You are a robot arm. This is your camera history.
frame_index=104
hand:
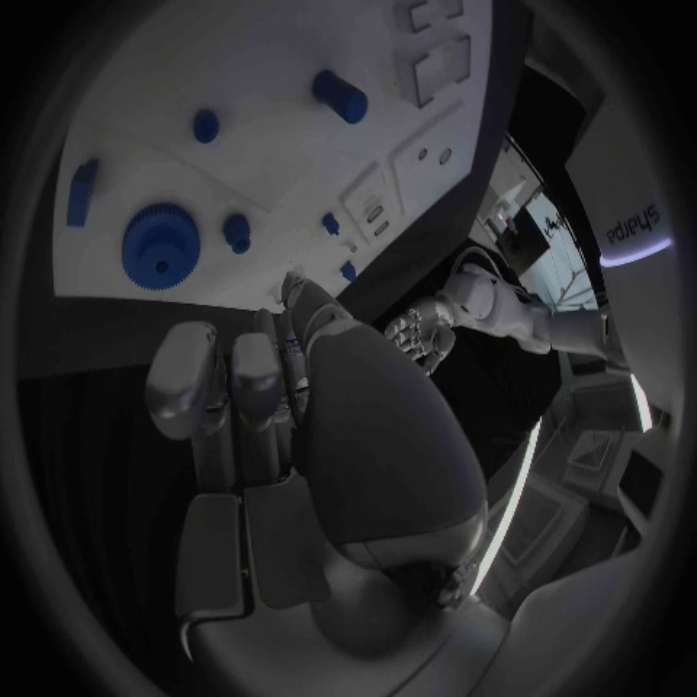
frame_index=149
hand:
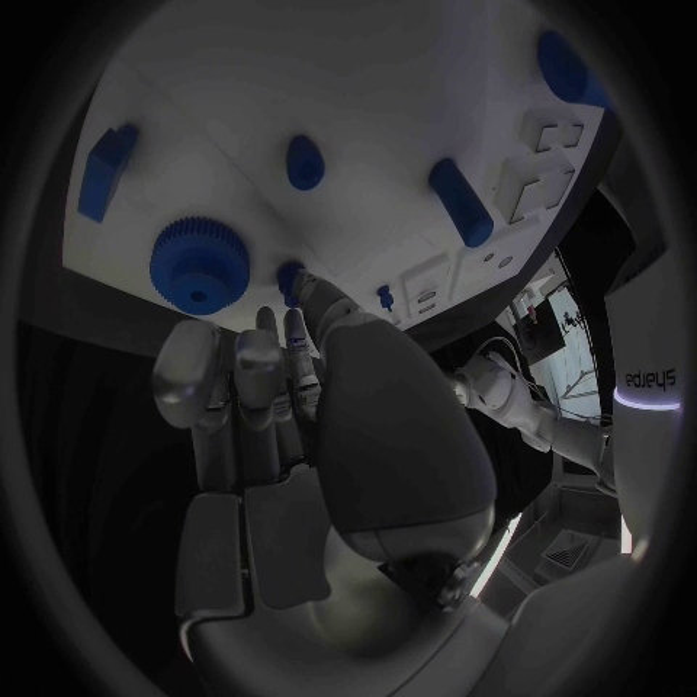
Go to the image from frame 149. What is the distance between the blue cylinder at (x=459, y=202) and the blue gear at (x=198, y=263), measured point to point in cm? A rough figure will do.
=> 13
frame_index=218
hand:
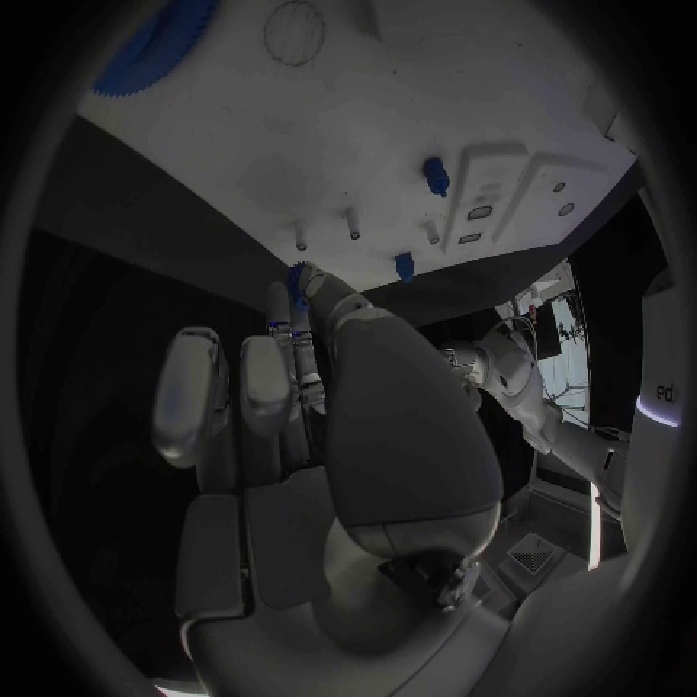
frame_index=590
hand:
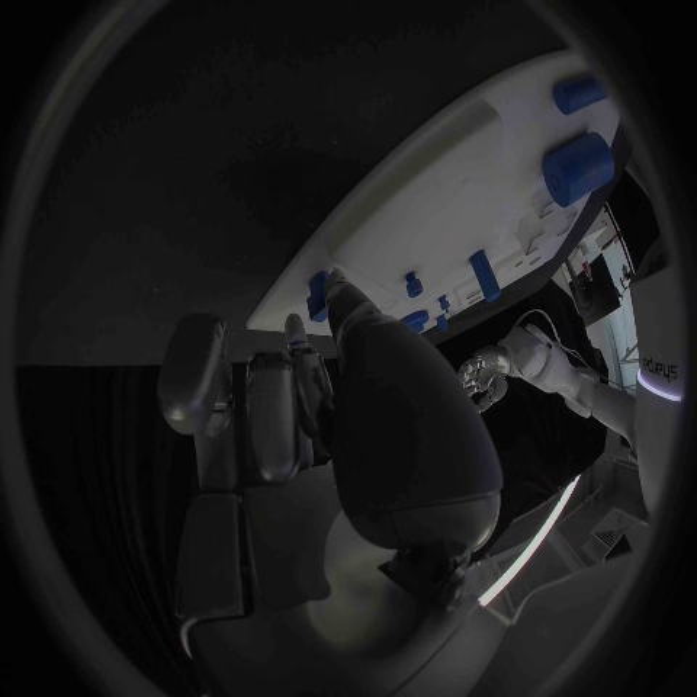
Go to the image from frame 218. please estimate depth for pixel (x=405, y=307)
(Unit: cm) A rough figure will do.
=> 39
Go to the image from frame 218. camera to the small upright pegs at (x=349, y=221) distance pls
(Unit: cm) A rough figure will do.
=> 14
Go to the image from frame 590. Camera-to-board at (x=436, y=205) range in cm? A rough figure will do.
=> 9
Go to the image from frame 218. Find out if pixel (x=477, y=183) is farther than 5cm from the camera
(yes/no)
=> yes
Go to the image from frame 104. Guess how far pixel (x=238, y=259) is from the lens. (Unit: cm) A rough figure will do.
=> 17
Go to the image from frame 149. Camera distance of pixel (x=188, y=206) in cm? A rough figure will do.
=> 7
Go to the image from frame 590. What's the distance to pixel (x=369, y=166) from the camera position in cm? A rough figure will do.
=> 9
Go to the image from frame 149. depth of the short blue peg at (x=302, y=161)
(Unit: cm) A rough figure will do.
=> 5
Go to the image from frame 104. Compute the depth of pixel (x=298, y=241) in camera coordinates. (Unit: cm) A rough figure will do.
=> 21
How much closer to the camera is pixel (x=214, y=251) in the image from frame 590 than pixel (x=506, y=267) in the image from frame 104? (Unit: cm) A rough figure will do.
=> 100
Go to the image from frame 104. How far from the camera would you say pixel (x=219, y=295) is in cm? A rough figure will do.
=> 19
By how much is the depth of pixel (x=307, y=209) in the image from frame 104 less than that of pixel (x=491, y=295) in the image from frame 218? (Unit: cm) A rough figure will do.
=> 23
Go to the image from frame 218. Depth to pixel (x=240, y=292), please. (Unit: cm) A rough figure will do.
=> 20
